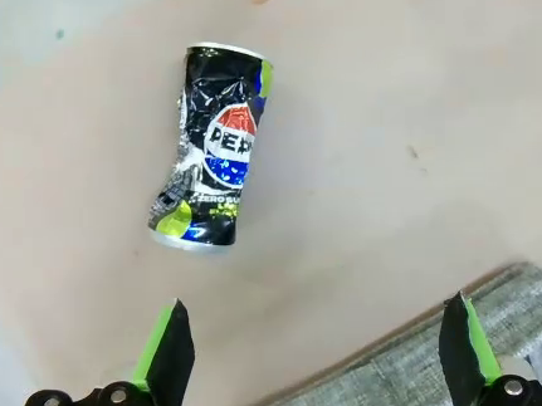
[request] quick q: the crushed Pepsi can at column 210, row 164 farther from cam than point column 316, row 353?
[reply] No.
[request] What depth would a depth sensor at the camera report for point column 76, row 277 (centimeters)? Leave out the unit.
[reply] 28.9
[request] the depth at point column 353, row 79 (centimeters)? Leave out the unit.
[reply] 28.4
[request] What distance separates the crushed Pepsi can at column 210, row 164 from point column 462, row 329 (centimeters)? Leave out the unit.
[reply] 16.5
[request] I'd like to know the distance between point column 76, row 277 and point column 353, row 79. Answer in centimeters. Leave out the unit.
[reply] 22.7
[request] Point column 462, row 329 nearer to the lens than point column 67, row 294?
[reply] Yes.
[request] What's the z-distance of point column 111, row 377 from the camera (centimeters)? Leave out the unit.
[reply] 29.8
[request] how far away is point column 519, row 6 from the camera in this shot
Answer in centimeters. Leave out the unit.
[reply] 28.2
